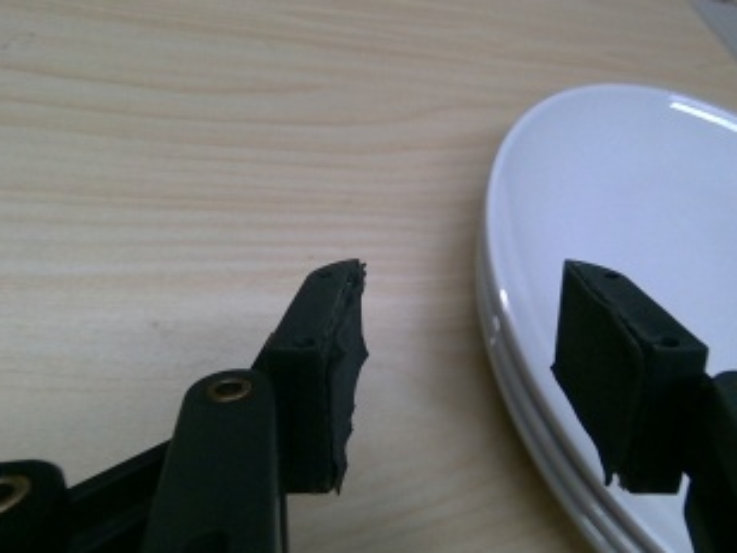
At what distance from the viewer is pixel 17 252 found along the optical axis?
0.477ft

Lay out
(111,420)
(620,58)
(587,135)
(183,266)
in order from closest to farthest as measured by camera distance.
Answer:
(111,420) < (183,266) < (587,135) < (620,58)

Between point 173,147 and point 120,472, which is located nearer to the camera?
point 120,472

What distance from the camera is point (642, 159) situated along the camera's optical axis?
211mm

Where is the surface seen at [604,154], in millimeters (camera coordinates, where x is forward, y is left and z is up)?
(205, -97, 50)

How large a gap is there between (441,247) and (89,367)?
0.108 metres

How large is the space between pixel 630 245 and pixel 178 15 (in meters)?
0.200

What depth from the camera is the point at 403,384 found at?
148 millimetres

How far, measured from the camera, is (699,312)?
18.3cm

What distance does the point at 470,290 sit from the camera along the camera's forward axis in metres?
0.171

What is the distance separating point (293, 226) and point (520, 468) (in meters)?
0.100

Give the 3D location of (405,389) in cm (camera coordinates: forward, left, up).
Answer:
(14.7, -1.1, -3.2)

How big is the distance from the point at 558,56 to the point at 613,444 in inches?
9.80

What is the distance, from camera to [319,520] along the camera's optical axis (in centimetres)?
12.4

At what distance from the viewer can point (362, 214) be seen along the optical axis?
0.588ft

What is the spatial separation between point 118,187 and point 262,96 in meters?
0.064

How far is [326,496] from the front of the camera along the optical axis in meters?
0.127

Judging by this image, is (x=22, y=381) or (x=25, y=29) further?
(x=25, y=29)

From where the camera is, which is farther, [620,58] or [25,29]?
[620,58]

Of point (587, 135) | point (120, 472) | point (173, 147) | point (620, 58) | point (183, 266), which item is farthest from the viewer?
point (620, 58)

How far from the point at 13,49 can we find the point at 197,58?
5.7 cm

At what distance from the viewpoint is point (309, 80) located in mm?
211

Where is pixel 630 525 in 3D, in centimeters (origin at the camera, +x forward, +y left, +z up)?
(10.9, -5.8, -5.5)
